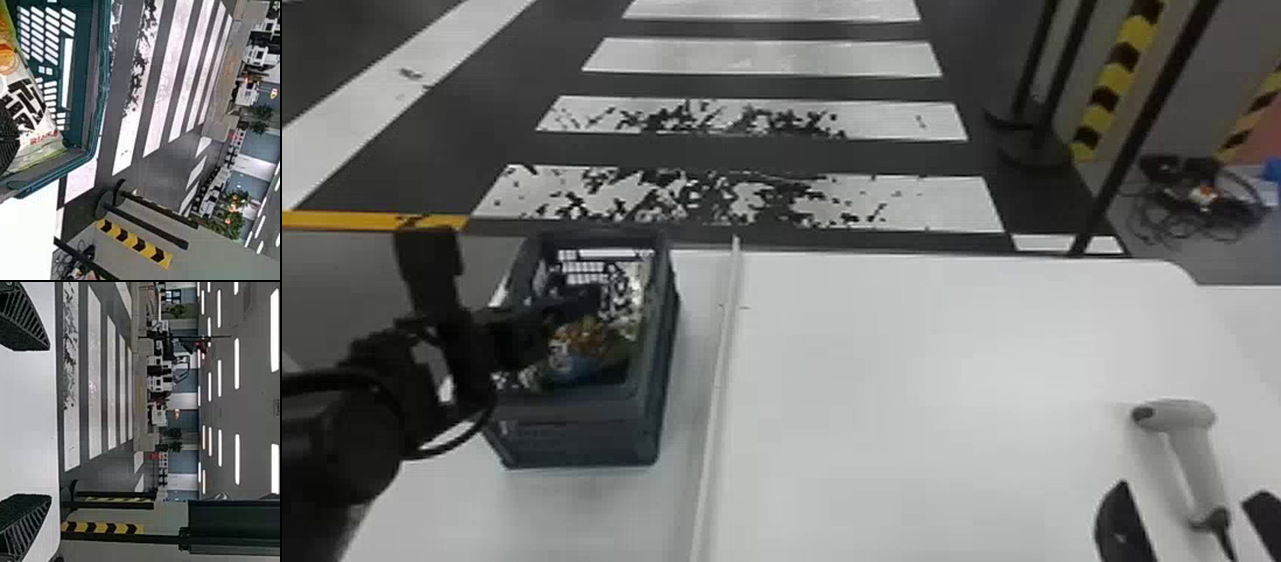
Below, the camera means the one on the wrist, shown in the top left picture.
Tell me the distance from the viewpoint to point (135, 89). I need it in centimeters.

Around 248.7 centimeters.

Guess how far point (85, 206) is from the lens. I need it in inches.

Around 90.4 inches.

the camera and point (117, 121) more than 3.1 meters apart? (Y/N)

N.

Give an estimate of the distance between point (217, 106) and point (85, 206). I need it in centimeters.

Around 518.3 centimeters.

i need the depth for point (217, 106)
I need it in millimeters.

Around 6663 millimeters.

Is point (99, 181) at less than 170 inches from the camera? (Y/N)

Y.

